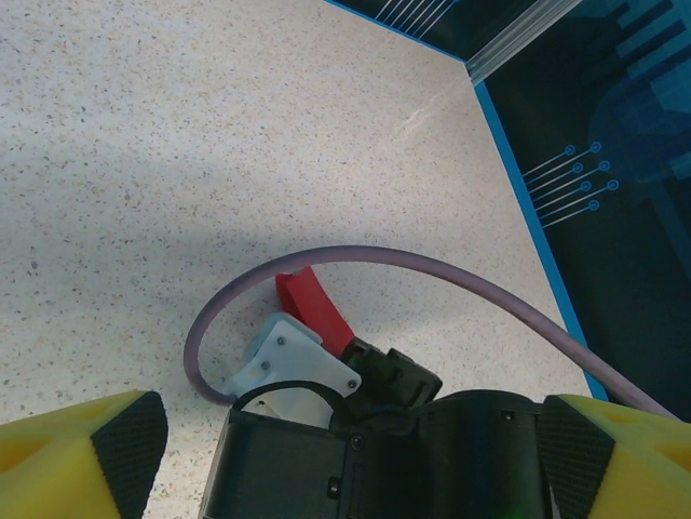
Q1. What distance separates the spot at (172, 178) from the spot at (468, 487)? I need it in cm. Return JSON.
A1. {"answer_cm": 33.8}

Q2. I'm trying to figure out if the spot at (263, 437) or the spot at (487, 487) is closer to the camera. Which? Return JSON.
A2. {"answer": "spot at (487, 487)"}

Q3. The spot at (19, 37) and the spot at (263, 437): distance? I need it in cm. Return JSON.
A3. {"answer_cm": 38.0}

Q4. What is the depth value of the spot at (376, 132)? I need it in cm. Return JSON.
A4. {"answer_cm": 57.7}

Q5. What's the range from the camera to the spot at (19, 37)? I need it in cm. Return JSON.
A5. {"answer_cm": 33.7}

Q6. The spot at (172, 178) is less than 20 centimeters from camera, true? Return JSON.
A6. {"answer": false}

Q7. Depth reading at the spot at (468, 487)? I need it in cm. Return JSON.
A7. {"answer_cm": 13.7}

